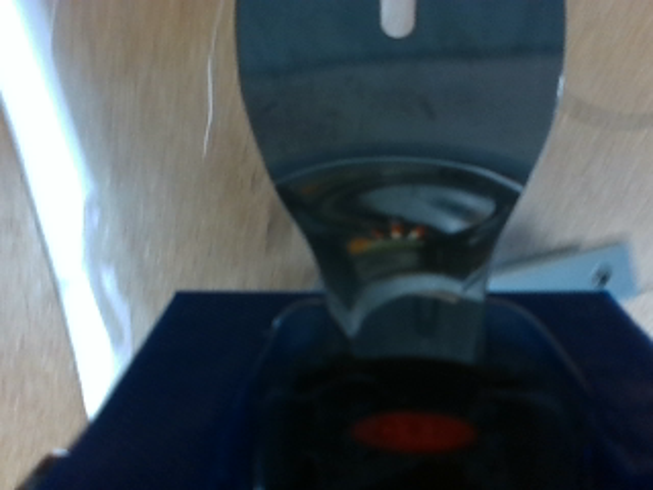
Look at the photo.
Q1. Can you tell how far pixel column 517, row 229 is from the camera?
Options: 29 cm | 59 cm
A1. 29 cm

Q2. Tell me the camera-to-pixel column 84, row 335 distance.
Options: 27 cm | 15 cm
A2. 27 cm

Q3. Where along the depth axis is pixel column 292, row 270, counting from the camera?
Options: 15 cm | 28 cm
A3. 28 cm

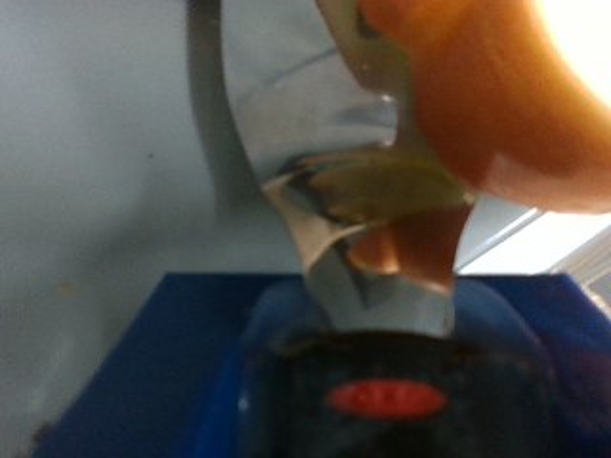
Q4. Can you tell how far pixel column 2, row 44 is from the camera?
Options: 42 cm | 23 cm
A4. 23 cm

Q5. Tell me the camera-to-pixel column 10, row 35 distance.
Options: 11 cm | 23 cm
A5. 23 cm

